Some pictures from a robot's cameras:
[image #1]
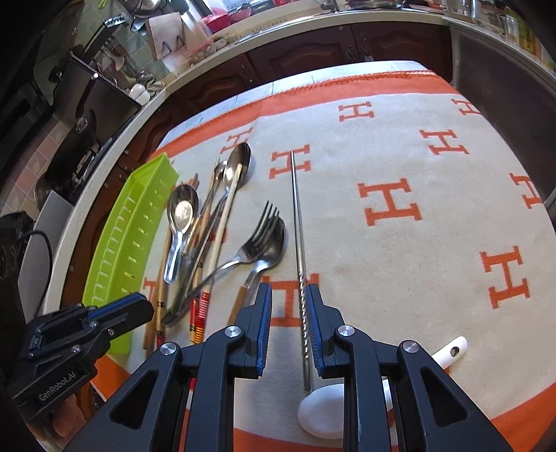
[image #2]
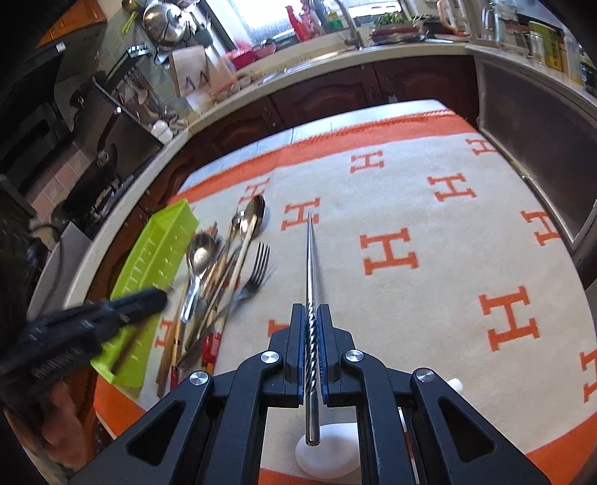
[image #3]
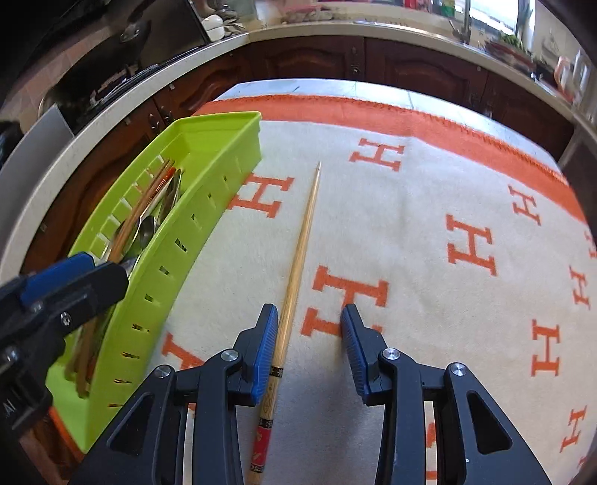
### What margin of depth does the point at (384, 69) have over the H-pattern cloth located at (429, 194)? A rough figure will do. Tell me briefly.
Approximately 33 centimetres.

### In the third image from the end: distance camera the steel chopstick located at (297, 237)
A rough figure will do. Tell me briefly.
Somewhere near 18 centimetres.

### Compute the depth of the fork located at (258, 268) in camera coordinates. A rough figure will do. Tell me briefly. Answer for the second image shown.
The camera is 24 centimetres from the fork located at (258, 268).

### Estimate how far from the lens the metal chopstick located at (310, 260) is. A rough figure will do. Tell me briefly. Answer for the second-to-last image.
Maybe 21 centimetres.

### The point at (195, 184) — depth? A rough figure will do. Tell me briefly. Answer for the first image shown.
29 centimetres, roughly.

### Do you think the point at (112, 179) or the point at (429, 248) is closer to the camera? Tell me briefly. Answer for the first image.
The point at (429, 248), by the look of it.

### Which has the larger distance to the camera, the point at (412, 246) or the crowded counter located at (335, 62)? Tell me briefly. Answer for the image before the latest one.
The crowded counter located at (335, 62) is the more distant one.

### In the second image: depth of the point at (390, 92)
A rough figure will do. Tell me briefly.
That's 65 centimetres.

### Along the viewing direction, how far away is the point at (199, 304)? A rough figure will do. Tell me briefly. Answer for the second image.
About 24 centimetres.

